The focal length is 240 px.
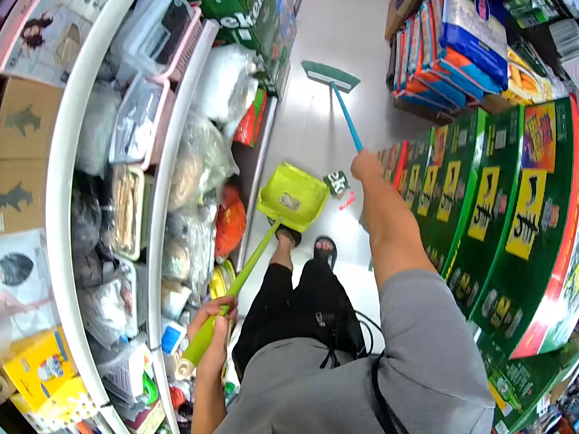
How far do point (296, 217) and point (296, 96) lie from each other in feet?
2.172

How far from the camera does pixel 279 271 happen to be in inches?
36.02

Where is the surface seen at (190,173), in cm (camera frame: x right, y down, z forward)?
(-25.9, -11.5, 58.1)

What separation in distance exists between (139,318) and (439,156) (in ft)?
2.853

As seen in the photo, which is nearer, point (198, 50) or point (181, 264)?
point (198, 50)

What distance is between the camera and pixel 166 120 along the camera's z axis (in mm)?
417

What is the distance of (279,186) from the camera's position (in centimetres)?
110.3

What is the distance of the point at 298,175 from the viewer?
43.03 inches

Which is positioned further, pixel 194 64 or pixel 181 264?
pixel 181 264

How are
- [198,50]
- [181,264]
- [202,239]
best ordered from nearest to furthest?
1. [198,50]
2. [181,264]
3. [202,239]

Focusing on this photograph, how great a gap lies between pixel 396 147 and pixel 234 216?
0.732 metres

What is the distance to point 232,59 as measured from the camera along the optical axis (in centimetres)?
53.9

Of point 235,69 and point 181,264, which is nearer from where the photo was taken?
point 235,69

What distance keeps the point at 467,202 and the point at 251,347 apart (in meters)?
0.589

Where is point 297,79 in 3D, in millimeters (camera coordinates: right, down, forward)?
(41, -771, 1176)

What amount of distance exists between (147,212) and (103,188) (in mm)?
112

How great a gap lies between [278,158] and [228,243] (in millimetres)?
519

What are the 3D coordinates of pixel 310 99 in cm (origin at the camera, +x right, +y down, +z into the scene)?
(11.5, -63.2, 117.4)

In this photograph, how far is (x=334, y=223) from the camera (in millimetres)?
1273

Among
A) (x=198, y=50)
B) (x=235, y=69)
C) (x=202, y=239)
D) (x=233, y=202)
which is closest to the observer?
(x=198, y=50)

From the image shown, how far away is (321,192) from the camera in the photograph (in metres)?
1.120

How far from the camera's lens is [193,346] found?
0.282m

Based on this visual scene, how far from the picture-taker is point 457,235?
1.303 feet
